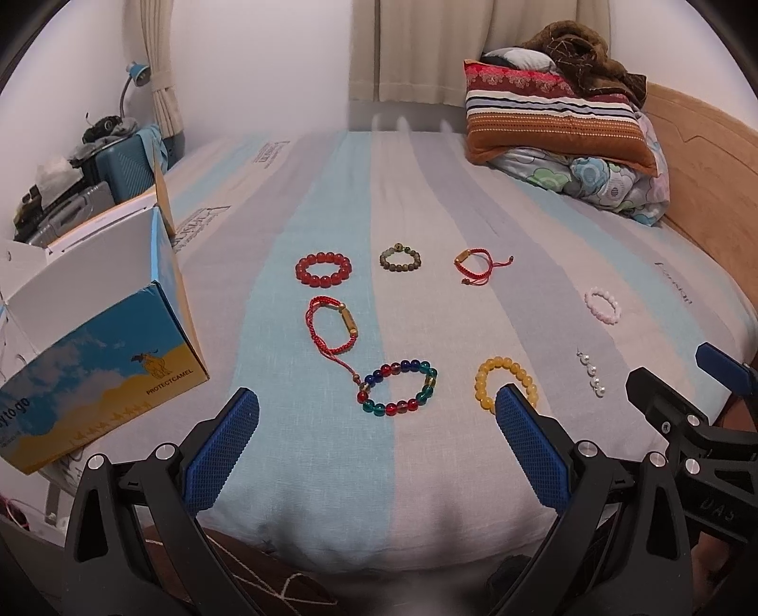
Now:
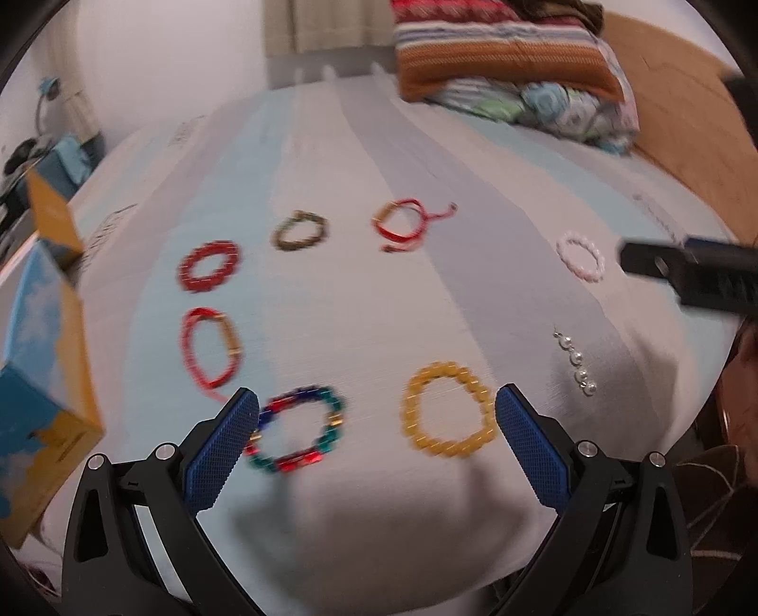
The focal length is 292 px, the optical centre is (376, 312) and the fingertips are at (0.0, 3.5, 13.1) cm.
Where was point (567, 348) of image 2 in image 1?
[586, 363]
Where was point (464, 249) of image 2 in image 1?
[518, 289]
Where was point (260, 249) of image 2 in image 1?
[369, 265]
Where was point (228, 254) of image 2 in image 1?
[341, 264]
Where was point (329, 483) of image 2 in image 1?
[423, 425]
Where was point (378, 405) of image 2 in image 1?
[458, 378]
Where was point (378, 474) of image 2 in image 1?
[458, 422]
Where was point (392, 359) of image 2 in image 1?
[469, 351]
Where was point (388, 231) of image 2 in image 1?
[466, 269]
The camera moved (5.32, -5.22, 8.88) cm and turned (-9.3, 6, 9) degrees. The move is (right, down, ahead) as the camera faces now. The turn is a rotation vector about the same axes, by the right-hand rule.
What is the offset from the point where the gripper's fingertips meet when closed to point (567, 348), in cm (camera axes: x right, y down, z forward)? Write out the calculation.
Same point in image 1: (586, 363)
Lens distortion: noticeable, but triangulation still works here
With the camera's turn undone = (586, 363) rotated by (9.3, -6, -9) degrees = (543, 285)
Shift in y = 285 - 348 = -63 px
Pixels from centre = 285 - 312 = -27 px
Depth = (focal length * move down - pixels from centre * move ahead) / shift = (292 * (-5.22) - (-27) * 8.88) / (-63) = (-1524.24 - (-239.76)) / (-63) = -1284.48 / (-63) = 20.4 cm
Right of the camera ~ 15.9 cm
Down from the camera ~ 3.0 cm
Offset = (right, down, depth) - fingertips = (15.9, 3.0, 20.4) - (0.0, 3.5, 13.1) = (15.9, -0.5, 7.3) cm
If I closed now, would that point be between the fingertips? no
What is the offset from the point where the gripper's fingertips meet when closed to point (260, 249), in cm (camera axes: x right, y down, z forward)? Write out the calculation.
Same point in image 1: (369, 265)
Lens distortion: too large to triangulate
Depth by eye ~ 27.4 cm
Right of the camera ~ -11.7 cm
Down from the camera ~ -6.4 cm
Offset = (right, down, depth) - fingertips = (-11.7, -6.4, 27.4) - (0.0, 3.5, 13.1) = (-11.7, -9.9, 14.3) cm
If I closed now, would that point be between the fingertips? no
